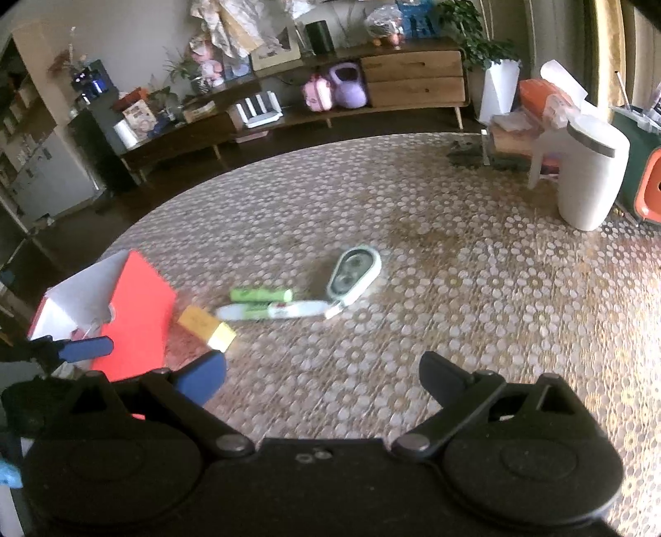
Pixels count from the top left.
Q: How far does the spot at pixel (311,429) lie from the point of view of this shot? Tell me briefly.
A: Roughly 26 centimeters from the viewpoint.
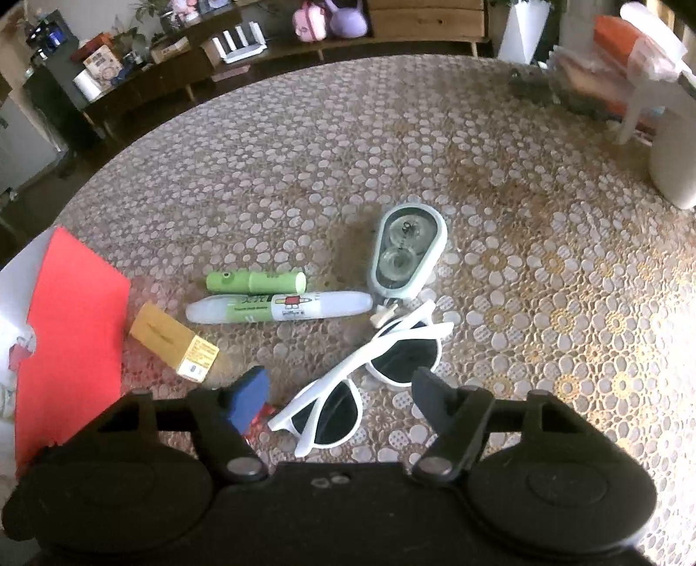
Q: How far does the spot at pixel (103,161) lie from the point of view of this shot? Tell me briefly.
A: Roughly 156 centimeters from the viewpoint.
